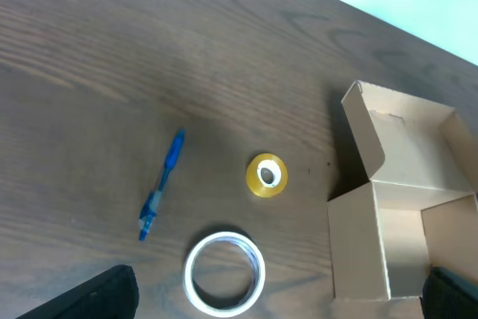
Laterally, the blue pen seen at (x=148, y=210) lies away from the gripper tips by fourteen centimetres to the left.
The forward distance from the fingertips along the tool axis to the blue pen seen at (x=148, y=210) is twenty-two centimetres.
